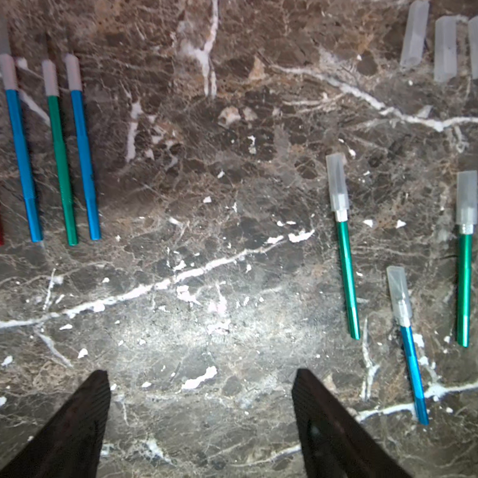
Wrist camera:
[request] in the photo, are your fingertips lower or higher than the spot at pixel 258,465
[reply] higher
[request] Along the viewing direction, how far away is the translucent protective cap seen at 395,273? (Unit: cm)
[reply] 21.5
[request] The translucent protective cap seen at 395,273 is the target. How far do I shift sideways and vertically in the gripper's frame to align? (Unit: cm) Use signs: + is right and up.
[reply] (15.8, -3.6)
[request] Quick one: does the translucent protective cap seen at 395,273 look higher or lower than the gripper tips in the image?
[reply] higher
